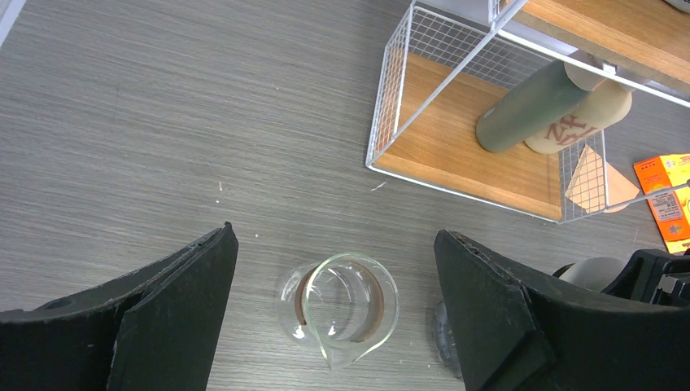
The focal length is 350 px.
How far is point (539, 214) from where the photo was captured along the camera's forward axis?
0.490m

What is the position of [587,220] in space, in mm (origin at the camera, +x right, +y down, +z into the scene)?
(366, 36, 526)

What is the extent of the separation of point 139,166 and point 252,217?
0.419 feet

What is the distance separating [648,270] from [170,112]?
0.440 metres

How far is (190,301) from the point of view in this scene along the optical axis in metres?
0.104

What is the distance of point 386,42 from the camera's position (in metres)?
0.515

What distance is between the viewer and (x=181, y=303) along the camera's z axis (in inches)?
3.87

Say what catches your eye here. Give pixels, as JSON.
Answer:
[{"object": "clear glass beaker", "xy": [346, 306]}]

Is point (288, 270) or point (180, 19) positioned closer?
point (288, 270)

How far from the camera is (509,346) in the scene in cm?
8.7

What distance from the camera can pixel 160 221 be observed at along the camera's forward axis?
35.7 centimetres

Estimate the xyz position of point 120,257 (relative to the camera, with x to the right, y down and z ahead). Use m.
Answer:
(-0.217, 0.059, 0.337)

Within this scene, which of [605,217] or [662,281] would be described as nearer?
[662,281]

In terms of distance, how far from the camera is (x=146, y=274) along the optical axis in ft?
0.308

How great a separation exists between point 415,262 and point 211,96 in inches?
12.31

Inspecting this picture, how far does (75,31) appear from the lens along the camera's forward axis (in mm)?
388

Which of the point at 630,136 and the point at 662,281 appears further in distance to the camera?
the point at 630,136

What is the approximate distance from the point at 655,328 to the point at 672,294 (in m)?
0.200
